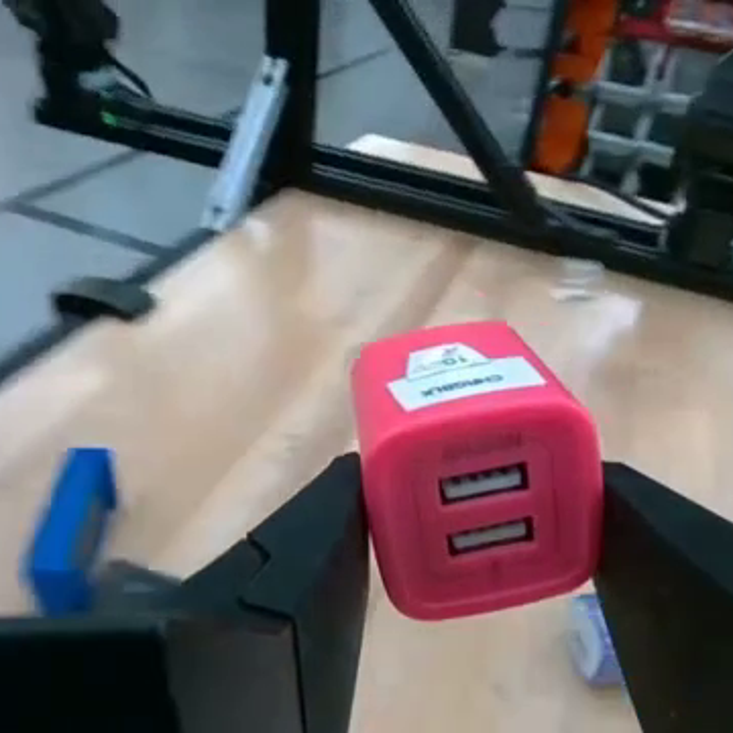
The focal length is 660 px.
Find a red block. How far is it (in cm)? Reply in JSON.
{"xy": [475, 467], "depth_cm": 9.5}
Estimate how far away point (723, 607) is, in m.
0.064
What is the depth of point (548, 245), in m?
0.541
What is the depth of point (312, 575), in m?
0.065
